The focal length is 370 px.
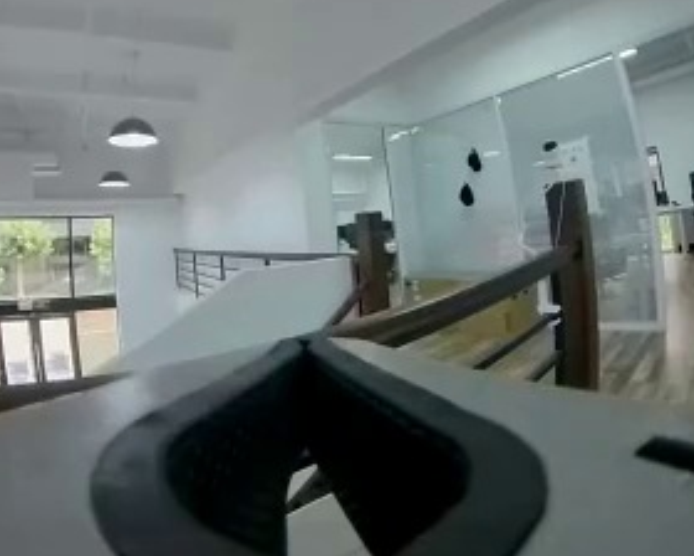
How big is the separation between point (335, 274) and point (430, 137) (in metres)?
2.814

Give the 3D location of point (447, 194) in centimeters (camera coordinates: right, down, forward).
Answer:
(127.4, -99.5, 459.7)

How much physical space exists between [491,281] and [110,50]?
5.146 m

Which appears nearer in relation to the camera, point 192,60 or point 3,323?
point 192,60

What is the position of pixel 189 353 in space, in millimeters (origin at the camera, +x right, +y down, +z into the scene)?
(-829, 439, 1975)

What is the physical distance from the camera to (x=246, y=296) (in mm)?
2228

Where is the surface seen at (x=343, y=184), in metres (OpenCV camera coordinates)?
(-0.036, -1.224, 4.891)

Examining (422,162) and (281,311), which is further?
(422,162)

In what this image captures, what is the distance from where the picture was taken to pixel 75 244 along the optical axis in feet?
20.000

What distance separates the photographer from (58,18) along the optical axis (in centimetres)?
271.4

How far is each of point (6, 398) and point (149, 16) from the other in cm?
465.2

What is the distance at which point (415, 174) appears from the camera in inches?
192.66

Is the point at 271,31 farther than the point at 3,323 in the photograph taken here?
No

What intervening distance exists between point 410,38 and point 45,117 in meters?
6.229

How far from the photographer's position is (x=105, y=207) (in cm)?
601.7

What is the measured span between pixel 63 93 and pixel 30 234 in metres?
3.128

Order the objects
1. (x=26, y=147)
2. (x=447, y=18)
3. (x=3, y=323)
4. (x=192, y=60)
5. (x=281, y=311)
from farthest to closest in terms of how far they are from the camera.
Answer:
(x=3, y=323) → (x=26, y=147) → (x=192, y=60) → (x=281, y=311) → (x=447, y=18)

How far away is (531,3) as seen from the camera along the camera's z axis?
4.995 ft

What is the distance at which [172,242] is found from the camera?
6.839 metres

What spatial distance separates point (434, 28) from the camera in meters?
1.823

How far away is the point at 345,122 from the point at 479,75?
1.669 metres

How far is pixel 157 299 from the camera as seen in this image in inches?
269.62

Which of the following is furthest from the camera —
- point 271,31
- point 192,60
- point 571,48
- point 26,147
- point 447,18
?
point 26,147
